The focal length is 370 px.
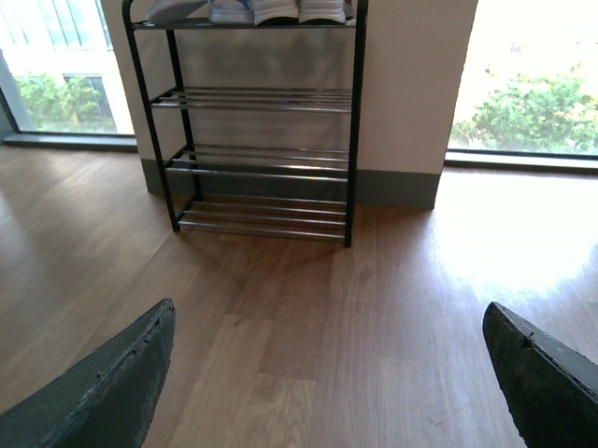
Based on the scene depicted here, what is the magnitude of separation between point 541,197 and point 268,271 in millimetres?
919

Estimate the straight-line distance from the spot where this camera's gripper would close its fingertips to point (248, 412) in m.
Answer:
0.628

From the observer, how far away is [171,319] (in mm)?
95

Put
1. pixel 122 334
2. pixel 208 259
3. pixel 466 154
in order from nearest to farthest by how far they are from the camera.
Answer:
pixel 122 334 → pixel 208 259 → pixel 466 154

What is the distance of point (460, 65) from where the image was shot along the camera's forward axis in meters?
0.895

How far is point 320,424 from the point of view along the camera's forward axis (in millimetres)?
621

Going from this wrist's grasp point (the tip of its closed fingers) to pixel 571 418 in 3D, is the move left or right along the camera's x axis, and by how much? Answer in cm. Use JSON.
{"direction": "right", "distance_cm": 4.5}

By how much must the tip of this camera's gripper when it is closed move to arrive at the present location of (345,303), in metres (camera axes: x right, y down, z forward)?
(0.097, 0.150, 0.748)

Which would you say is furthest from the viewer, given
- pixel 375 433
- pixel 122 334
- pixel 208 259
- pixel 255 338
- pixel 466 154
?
pixel 466 154

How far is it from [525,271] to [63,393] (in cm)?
104.4

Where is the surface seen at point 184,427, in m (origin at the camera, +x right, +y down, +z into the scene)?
(-0.195, 0.339, 0.626)

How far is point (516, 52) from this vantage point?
1.130m

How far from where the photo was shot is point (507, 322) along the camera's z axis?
0.090m

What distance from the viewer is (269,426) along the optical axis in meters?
0.623

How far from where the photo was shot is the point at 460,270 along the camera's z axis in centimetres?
92.9

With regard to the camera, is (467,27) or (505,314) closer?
(505,314)

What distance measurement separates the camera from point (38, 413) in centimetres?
6.1

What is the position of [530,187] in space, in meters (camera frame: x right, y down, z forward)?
(0.781, -0.140, 1.247)

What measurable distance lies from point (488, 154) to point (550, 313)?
709 mm

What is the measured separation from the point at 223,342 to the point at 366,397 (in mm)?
305

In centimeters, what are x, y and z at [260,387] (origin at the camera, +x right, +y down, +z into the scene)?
(-7.2, 29.4, 68.2)

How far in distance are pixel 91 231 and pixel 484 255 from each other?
113.0 centimetres

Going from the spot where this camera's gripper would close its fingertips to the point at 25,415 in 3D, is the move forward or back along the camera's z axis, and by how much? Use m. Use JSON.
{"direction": "back", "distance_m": 0.040}

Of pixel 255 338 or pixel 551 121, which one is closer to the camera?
pixel 255 338

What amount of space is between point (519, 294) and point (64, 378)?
3.173 feet

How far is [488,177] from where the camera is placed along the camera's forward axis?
1.311 meters

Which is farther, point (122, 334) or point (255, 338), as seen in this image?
point (255, 338)
